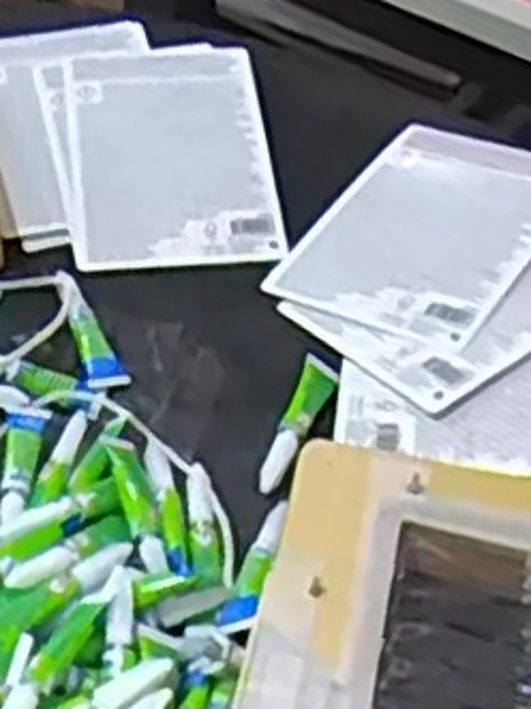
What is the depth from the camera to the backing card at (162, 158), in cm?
75.2
